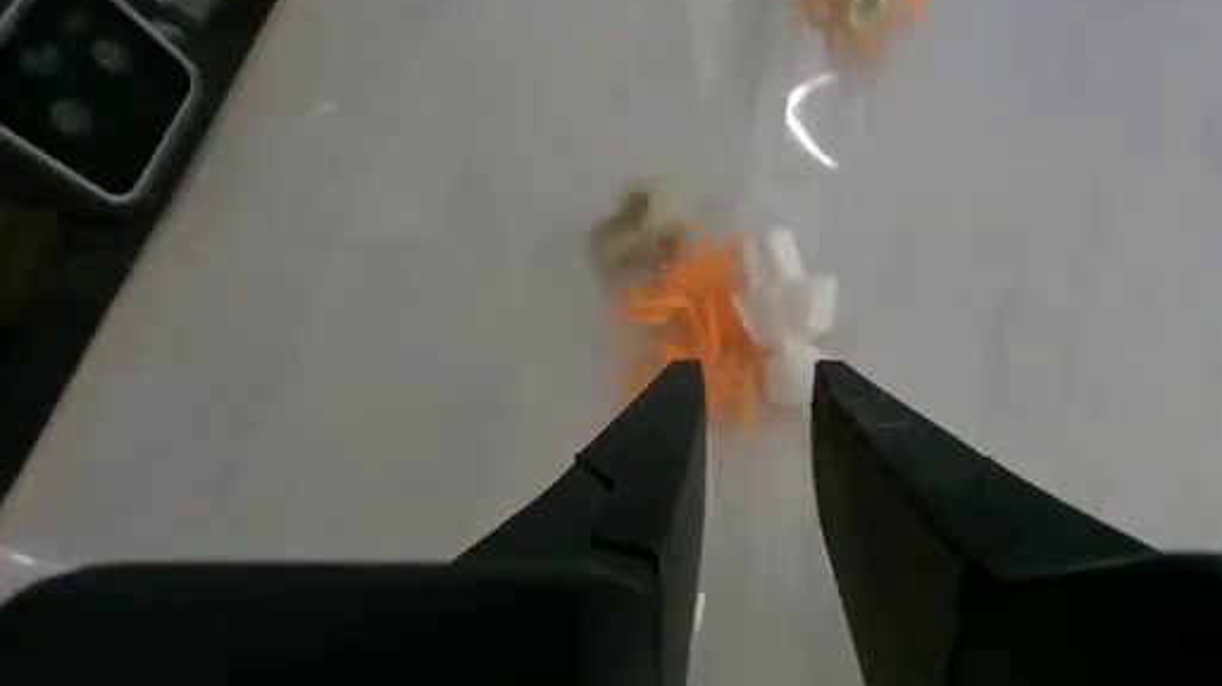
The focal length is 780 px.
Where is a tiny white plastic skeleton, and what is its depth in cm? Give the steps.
Position in the image: (787, 301)
Edges: (784, 229), (784, 406)
Size in pixels = 406 - 229 = 177 px
Real size ≈ 3.5 cm
Depth = focal length * real size / size in pixels = 780 * 3.5 / 177 = 15.4 cm
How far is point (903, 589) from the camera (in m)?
0.074
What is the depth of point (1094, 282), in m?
0.160
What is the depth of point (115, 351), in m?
0.176
